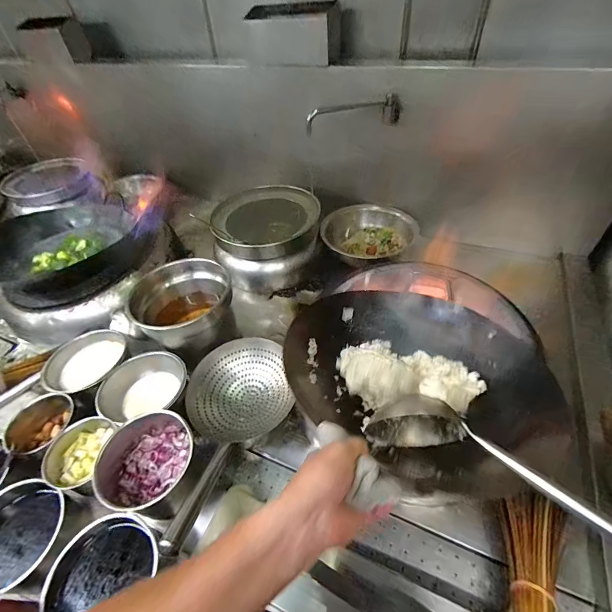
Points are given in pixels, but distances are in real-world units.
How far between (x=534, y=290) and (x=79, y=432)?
116.9 centimetres

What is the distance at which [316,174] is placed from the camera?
1.01 metres

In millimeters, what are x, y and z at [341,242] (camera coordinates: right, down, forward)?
(120, -214, 1119)

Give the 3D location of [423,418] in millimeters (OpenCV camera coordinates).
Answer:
(182, 174, 520)

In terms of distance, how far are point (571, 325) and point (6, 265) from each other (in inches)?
64.11

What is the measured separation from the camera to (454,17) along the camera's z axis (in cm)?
90.2

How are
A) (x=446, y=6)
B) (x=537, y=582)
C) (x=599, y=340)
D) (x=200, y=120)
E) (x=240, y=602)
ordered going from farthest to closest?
(x=200, y=120) → (x=446, y=6) → (x=599, y=340) → (x=537, y=582) → (x=240, y=602)

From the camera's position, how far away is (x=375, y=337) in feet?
2.40

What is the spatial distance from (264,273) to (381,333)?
45.3 cm

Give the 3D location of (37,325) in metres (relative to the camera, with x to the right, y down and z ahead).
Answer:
(-0.774, 0.056, 0.963)

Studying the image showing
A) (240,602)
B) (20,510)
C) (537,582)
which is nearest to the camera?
(240,602)

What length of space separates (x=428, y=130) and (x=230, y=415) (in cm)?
104.3

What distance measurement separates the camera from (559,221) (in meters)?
1.02

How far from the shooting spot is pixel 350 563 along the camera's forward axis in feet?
1.66

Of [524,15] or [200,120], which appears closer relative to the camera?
[524,15]

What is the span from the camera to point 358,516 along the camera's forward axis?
0.32 metres

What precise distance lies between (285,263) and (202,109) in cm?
85.8

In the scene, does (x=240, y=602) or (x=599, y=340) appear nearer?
(x=240, y=602)

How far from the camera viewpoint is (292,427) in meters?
0.72

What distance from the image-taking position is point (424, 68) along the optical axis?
0.98 m

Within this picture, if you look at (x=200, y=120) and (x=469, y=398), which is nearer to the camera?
(x=469, y=398)

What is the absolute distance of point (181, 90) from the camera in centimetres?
133.6

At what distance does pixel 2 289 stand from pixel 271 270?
795 mm
